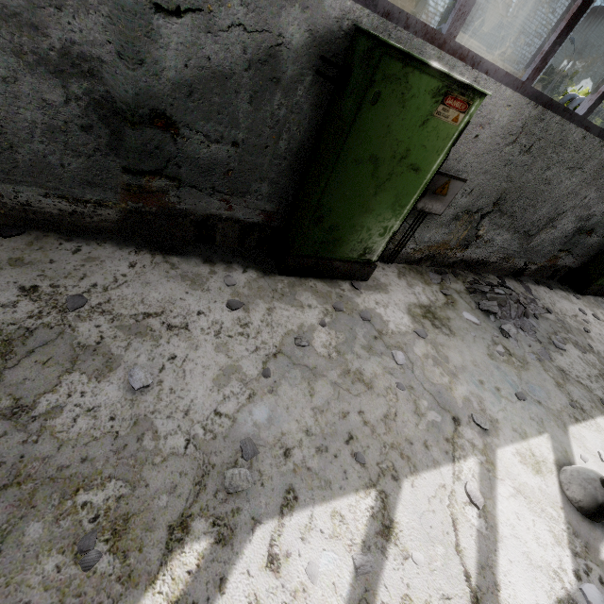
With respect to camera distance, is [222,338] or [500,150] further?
[500,150]

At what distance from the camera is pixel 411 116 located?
2826 mm

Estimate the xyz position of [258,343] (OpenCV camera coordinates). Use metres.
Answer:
(-0.44, 0.43, 3.06)

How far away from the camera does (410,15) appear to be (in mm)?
2662

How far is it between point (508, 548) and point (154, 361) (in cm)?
337

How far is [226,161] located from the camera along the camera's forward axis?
3.12 meters

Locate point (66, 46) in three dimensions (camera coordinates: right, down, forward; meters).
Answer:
(-1.71, -1.86, 2.20)

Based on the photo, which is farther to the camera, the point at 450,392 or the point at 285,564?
the point at 450,392

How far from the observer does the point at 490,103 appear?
3457 mm

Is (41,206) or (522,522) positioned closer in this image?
(522,522)

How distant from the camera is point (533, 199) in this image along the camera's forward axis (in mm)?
4949

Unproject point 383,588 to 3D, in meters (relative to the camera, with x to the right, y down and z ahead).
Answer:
(0.55, 1.95, 2.05)

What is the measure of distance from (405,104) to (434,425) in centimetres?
312

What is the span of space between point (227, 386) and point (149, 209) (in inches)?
83.1

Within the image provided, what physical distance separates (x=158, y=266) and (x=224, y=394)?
5.39 feet

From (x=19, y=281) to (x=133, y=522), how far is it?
7.32 feet

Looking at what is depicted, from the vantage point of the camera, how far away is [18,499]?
1738 mm

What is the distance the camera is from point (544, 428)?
145 inches

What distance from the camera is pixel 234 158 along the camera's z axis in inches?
123

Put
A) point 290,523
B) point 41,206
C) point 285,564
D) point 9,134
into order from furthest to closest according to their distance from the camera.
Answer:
point 41,206
point 9,134
point 290,523
point 285,564

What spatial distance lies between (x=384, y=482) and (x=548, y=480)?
2023 mm

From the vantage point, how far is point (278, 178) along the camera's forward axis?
135 inches

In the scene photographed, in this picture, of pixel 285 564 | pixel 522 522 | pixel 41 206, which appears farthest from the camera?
pixel 41 206
